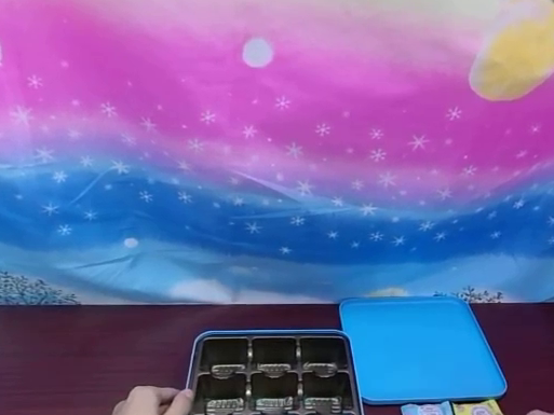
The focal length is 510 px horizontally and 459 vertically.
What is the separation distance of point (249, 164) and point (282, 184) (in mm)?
43

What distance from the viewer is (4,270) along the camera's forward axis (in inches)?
25.23

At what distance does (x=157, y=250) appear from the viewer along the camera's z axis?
65.6cm

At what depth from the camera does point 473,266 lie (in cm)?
69.1

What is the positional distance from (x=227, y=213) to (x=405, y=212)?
0.201m

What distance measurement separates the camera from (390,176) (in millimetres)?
536

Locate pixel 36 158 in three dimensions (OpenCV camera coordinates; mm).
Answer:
(-245, -54, 549)

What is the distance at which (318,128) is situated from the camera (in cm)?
50.8

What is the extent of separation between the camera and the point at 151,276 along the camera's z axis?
0.664 meters

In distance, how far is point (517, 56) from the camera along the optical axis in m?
0.442

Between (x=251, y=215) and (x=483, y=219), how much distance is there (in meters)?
0.285

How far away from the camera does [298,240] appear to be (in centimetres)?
60.4

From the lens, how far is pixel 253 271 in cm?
67.2

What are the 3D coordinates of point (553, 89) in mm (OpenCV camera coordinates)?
(249, -118, 462)

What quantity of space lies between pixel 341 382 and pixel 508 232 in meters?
0.316

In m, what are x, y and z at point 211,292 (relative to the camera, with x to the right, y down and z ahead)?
(-0.089, 0.131, 0.692)

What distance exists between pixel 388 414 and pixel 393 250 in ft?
0.712
